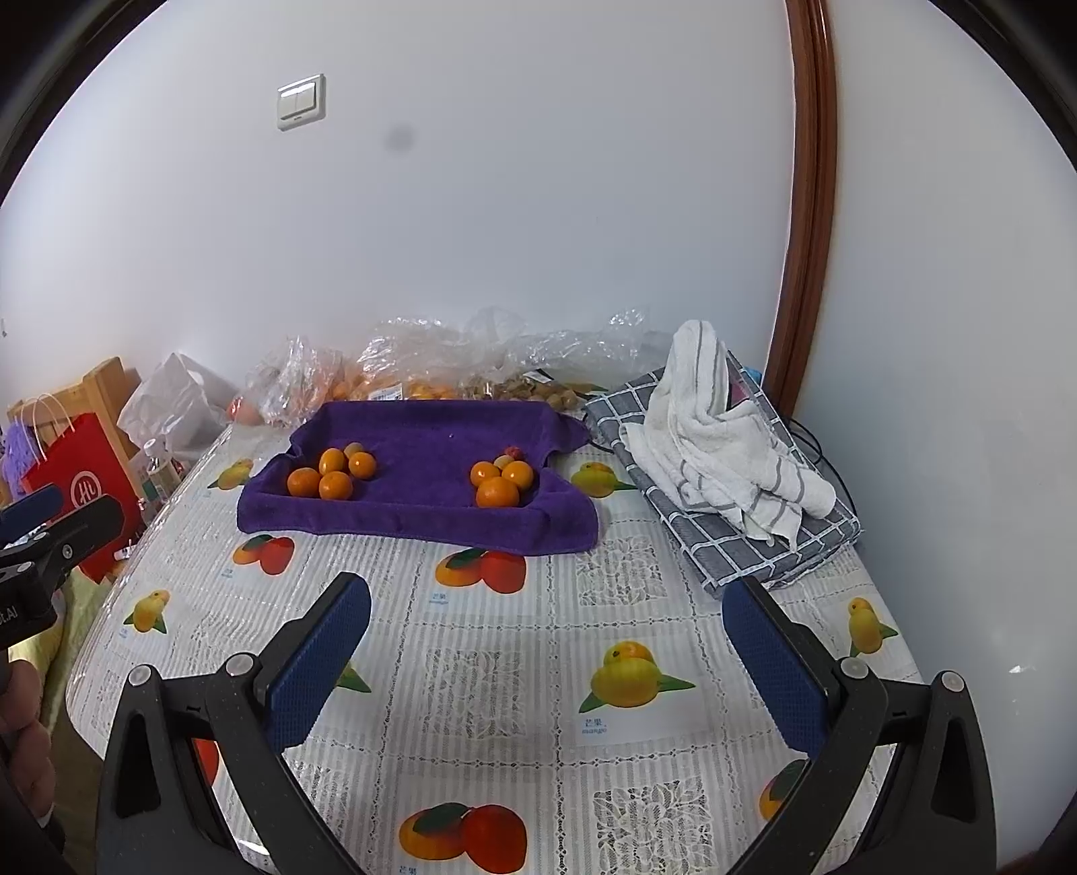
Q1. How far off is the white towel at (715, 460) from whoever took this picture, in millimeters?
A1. It's roughly 385 millimeters from the lens.

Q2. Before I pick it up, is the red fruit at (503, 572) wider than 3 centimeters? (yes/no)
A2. yes

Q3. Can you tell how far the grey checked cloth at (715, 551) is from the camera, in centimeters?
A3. It's about 34.6 centimeters away.

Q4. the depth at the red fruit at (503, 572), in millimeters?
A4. Approximately 365 millimeters.

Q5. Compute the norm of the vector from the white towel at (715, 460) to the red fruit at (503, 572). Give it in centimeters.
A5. Estimated: 23.0 centimeters.

